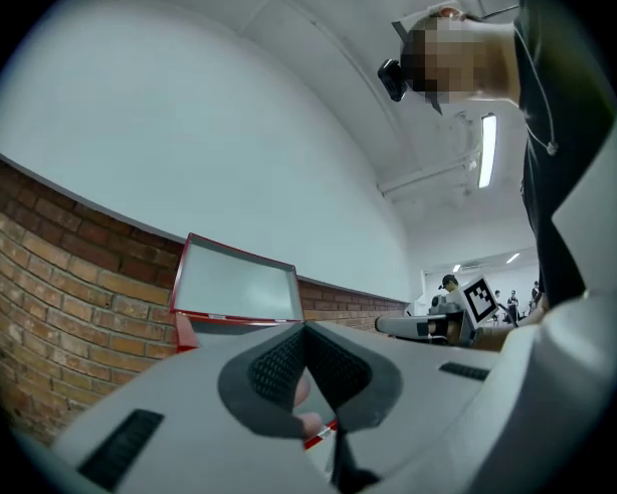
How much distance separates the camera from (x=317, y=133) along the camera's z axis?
93.8 centimetres

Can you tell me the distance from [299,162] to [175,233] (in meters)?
0.66

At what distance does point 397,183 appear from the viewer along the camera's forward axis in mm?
1745

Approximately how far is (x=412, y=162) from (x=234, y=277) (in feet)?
8.17

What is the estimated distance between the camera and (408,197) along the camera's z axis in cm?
234.5

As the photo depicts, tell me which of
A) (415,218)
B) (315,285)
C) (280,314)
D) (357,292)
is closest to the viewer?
(280,314)

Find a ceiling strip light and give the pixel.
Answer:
(487, 151)

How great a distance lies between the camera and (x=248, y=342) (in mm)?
76

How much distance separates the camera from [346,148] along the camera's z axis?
4.248 feet

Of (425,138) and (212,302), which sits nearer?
(212,302)

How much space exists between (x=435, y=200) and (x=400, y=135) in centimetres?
181.0

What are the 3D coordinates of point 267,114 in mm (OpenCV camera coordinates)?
(-205, -683, 615)

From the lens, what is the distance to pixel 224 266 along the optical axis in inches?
14.72

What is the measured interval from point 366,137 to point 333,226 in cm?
145.6

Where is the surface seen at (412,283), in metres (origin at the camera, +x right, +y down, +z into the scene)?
(2.078, 0.723, 2.663)

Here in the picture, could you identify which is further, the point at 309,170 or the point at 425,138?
the point at 425,138

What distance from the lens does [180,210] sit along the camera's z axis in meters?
0.32

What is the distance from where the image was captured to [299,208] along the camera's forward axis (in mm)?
669
